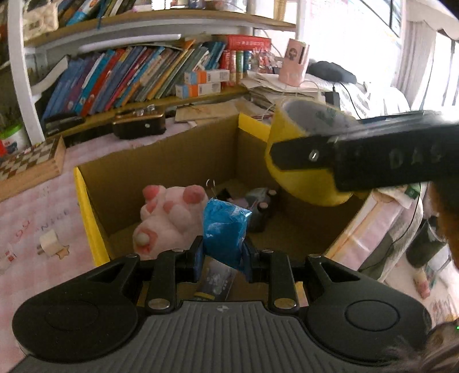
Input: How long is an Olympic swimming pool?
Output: 50 metres
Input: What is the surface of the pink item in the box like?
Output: It is mottled with lighter and darker pink patches.
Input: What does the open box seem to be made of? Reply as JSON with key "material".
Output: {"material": "cardboard"}
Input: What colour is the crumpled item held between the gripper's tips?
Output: It is blue.
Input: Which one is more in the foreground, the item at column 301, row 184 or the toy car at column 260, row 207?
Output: the item at column 301, row 184
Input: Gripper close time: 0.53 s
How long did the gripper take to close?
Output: 0.53 s
